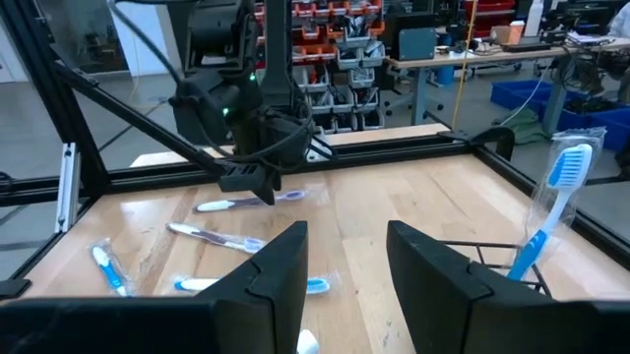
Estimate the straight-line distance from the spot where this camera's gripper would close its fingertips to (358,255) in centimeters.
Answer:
30.5

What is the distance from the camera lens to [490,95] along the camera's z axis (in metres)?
3.598

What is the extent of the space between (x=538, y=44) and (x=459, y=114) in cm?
100.1

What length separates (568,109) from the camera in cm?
261.6

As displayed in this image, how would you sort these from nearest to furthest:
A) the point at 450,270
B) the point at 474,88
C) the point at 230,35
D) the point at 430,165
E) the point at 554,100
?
the point at 450,270
the point at 230,35
the point at 430,165
the point at 554,100
the point at 474,88

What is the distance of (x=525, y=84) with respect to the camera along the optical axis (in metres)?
3.050

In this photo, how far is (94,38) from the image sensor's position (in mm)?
4593

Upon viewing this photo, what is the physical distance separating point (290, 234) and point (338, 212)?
399mm

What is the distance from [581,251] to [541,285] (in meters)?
0.094

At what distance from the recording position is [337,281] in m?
0.365

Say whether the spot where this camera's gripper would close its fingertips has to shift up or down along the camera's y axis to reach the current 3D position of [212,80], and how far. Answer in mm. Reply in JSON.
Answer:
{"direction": "up", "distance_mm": 127}

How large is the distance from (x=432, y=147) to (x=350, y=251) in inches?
12.95

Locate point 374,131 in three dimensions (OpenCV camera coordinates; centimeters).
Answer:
(13.8, -11.2, 75.4)

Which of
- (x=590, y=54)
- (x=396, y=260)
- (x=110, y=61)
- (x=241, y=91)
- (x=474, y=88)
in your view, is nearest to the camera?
(x=396, y=260)

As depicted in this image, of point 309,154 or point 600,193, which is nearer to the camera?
point 309,154

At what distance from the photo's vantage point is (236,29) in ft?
1.172

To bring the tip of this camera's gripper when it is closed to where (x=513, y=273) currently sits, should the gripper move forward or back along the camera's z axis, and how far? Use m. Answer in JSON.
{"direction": "forward", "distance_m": 0.124}

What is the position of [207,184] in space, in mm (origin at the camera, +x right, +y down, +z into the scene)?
(-205, 11, 596)

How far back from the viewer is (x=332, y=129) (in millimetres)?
2266

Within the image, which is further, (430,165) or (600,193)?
(600,193)

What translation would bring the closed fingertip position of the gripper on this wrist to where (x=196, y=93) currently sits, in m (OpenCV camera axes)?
(-0.135, -0.107, 0.220)

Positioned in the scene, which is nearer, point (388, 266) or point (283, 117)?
point (388, 266)

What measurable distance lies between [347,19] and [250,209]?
1.809 metres

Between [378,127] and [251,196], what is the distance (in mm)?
1885

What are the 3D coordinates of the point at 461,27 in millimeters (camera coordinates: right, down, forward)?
(1155, -1208, 2506)

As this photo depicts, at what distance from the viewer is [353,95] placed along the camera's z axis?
2194mm

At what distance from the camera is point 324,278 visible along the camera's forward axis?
37.0 cm
